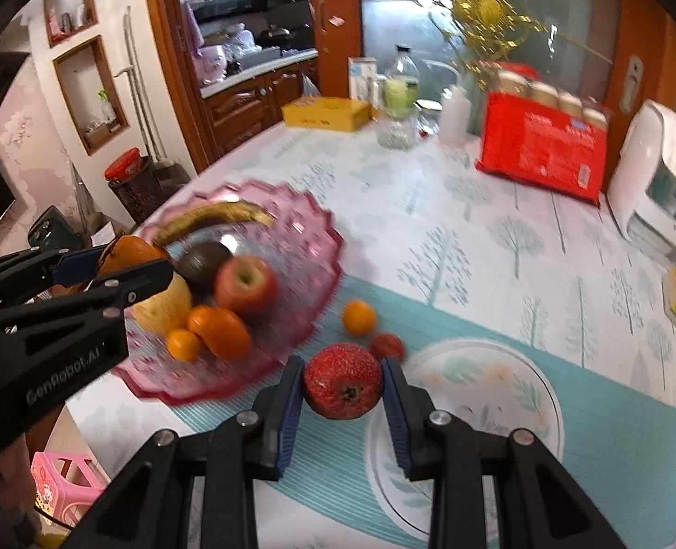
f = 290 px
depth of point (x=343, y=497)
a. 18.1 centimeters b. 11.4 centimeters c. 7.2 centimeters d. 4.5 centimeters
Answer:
a.
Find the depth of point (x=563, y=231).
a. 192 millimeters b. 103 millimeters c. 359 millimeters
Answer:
c.
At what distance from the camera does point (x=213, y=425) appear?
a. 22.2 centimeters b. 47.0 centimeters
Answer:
a.
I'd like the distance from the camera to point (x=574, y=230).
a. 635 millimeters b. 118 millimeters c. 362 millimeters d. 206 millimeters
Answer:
c.
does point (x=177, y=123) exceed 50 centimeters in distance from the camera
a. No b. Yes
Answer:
b.
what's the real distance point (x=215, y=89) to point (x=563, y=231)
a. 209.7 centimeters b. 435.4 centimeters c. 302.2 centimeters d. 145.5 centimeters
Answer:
d.
